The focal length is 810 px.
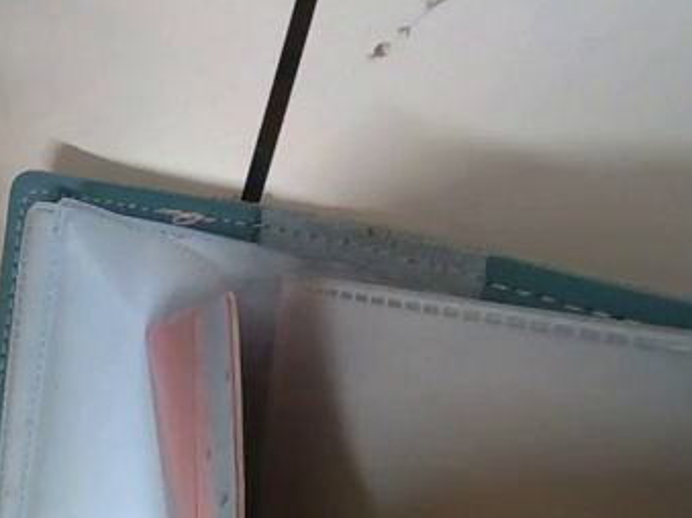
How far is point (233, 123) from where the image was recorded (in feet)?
0.404

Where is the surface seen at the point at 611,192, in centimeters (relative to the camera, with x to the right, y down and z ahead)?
(2.7, -0.7, 9.0)

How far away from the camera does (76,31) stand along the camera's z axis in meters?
0.147

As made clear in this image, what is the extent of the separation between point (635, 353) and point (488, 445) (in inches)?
0.72

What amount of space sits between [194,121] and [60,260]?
34 millimetres

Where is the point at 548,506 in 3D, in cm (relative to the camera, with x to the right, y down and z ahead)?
(2.1, 2.6, 8.6)

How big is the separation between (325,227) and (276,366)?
2.0 centimetres

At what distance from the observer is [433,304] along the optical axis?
0.314ft

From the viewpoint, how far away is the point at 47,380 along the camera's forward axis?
0.445ft

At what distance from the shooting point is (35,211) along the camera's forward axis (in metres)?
0.136

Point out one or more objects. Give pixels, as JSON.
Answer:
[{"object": "red card", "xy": [221, 443]}]

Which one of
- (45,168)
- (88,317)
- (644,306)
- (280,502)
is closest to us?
(644,306)

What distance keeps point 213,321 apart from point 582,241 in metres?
0.048

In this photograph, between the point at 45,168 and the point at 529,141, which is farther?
the point at 45,168

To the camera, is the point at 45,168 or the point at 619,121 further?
the point at 45,168

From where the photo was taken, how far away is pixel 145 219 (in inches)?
5.07

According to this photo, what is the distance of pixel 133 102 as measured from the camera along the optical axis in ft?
0.451

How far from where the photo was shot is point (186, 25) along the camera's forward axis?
129 millimetres
